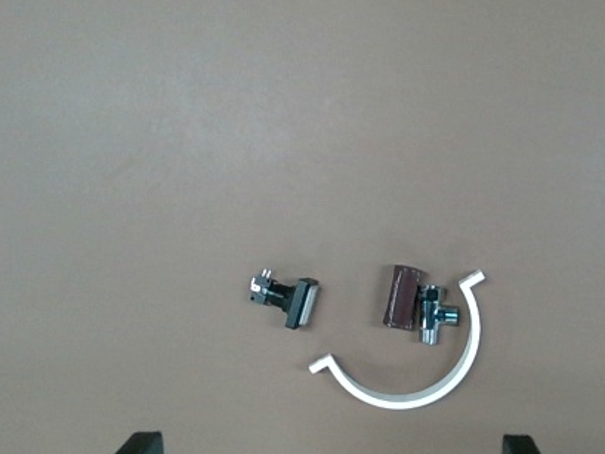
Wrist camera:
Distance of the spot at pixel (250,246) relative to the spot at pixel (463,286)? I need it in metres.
0.220 meters
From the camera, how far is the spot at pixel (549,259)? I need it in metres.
0.557 meters
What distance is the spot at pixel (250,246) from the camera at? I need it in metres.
0.603 meters
